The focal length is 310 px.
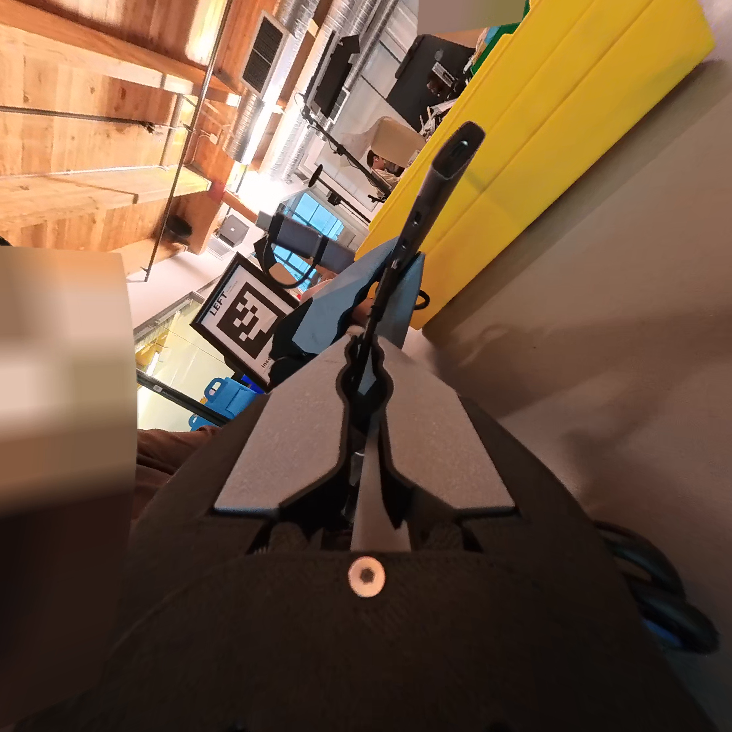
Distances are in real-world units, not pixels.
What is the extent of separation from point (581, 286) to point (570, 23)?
0.158 m

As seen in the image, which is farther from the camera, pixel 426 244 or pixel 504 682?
pixel 426 244

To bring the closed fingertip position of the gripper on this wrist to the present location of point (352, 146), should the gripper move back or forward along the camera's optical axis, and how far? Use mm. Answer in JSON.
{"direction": "forward", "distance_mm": 1374}

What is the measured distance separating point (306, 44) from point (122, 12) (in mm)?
3358

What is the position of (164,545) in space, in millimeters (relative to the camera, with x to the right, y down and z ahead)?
(-38, 33, 57)

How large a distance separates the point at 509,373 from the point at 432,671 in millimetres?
160

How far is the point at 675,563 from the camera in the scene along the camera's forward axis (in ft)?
0.269

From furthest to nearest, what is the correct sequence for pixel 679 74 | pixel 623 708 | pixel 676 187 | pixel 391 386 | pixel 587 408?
pixel 679 74, pixel 676 187, pixel 587 408, pixel 391 386, pixel 623 708

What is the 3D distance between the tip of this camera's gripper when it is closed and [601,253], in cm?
14.2

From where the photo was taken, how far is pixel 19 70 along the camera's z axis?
7.252ft

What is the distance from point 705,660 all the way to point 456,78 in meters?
5.934

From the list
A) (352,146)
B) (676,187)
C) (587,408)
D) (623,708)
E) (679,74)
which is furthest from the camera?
(352,146)

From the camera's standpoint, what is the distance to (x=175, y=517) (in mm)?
62

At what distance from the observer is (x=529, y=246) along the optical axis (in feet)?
0.796

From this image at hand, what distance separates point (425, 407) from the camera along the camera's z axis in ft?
0.298

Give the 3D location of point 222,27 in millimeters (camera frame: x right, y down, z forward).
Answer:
(-1330, -3142, 2852)

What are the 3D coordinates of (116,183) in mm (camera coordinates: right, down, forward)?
(-2771, -2023, 3406)

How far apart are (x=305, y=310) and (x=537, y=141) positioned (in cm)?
20.4

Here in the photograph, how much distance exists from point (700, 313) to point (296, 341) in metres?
0.198

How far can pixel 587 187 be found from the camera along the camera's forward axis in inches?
8.69

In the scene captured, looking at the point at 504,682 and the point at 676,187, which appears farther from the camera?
the point at 676,187

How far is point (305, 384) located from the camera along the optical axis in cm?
10.0

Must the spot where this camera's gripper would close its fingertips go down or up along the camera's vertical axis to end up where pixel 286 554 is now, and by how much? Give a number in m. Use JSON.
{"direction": "down", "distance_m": 0.047}

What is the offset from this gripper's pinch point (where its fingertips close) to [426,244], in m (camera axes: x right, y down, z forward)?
(0.054, -0.093, 0.119)

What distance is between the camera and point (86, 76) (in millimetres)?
2640

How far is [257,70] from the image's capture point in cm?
346.5

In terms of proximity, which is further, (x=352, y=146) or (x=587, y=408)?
(x=352, y=146)
